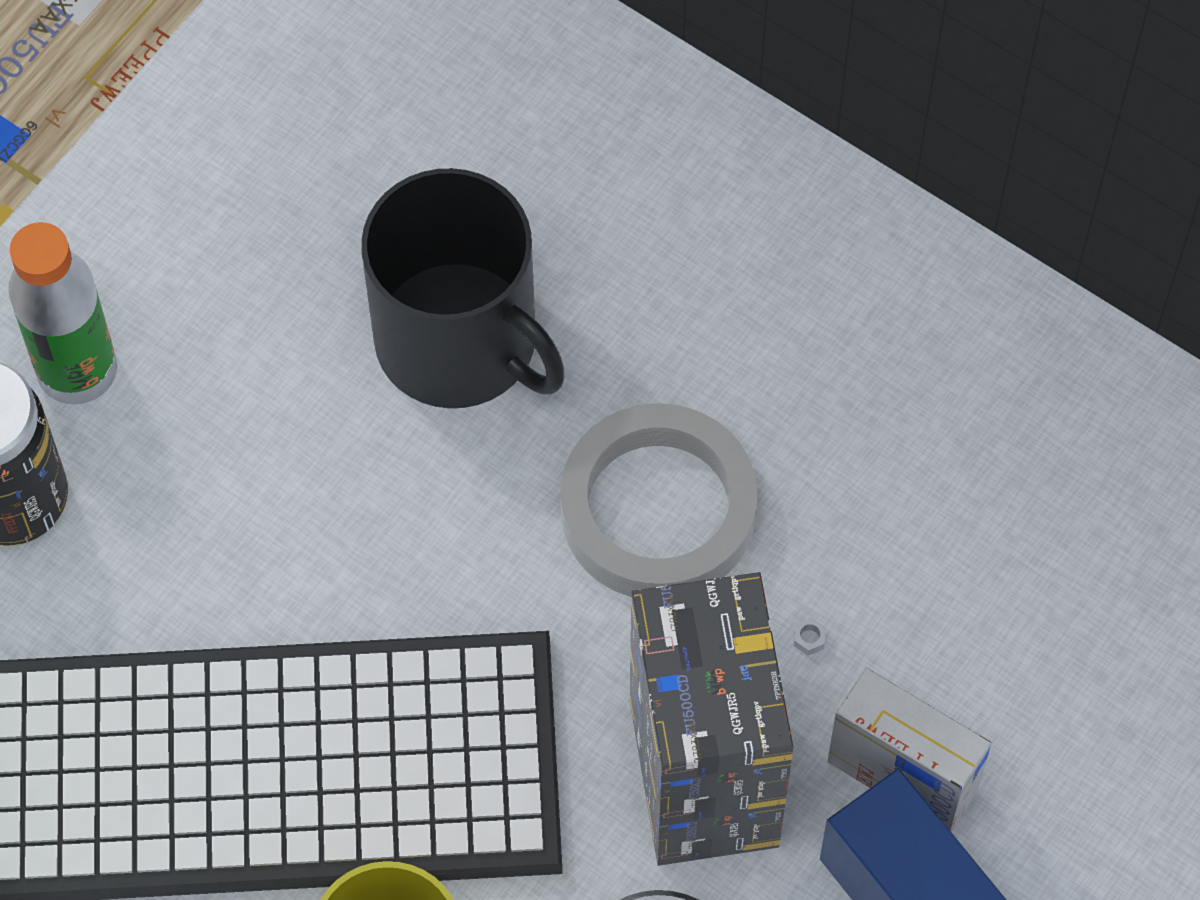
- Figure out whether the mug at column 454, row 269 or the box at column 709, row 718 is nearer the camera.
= box
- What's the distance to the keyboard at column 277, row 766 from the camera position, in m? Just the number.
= 1.82
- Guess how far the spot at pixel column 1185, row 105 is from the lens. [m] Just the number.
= 1.73
